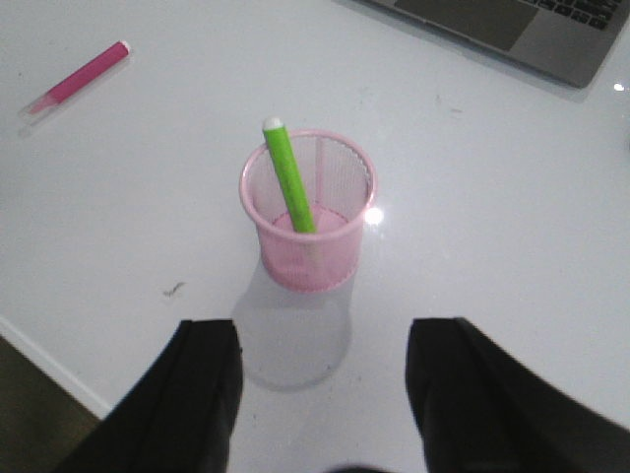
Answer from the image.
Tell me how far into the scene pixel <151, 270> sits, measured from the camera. 39.4 cm
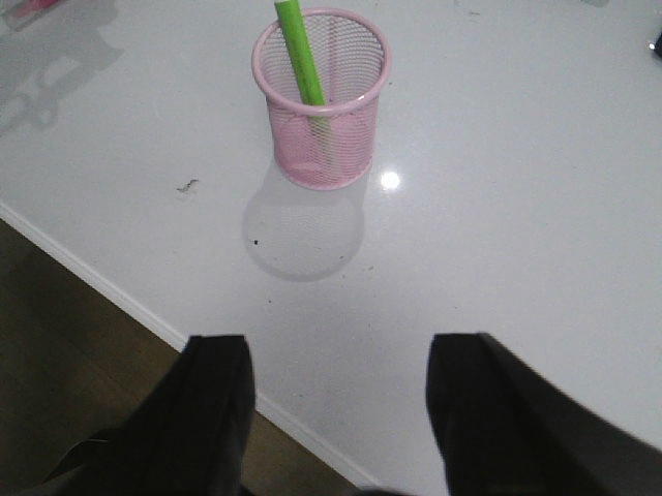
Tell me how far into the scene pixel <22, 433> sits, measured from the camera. 99.7 cm
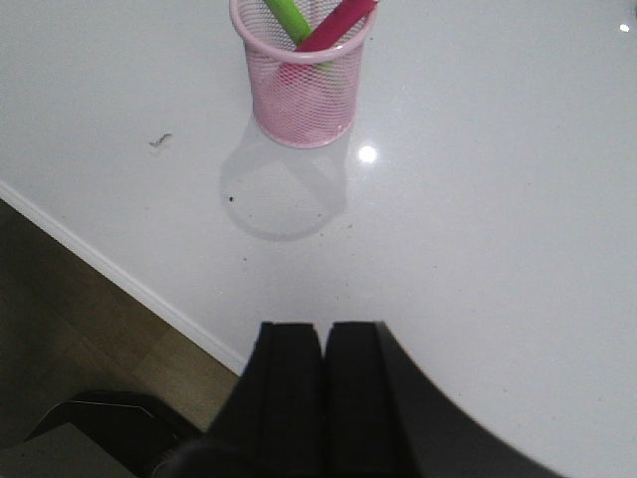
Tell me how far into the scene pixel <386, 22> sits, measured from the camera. 42.9 cm
